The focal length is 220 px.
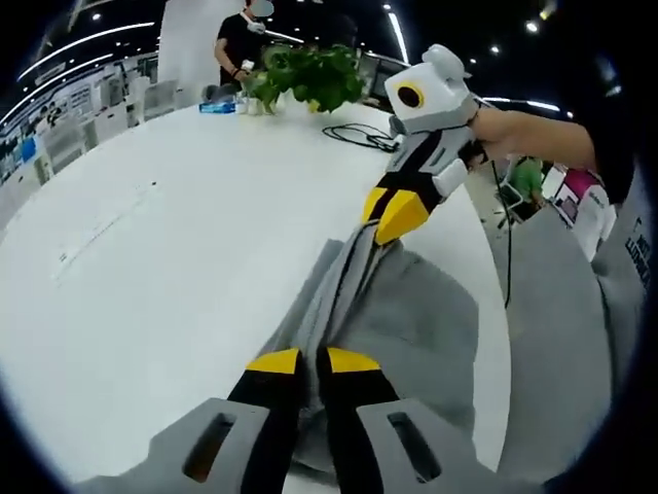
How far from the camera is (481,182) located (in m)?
3.355

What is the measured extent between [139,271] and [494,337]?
422 mm

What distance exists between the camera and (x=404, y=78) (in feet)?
0.472

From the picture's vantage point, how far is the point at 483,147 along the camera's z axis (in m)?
0.163

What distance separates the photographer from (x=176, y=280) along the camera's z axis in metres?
0.173

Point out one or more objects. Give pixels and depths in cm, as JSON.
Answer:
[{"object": "white table", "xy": [154, 258], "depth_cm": 18.2}]

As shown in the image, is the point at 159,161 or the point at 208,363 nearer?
the point at 208,363

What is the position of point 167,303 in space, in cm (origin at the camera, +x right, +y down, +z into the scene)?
(-14.1, 4.8, 15.5)

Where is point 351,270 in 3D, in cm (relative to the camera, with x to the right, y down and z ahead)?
(2.0, 1.4, 15.4)

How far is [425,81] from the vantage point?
133 mm

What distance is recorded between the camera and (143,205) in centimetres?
23.2

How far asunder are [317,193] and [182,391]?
11.76 inches

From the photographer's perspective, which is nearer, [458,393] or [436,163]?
[458,393]

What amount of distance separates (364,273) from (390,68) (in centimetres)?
675.1

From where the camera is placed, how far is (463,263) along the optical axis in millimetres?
283

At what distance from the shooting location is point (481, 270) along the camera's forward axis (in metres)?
0.285

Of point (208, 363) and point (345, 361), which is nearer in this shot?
point (345, 361)

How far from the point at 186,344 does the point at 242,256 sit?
10.5 centimetres
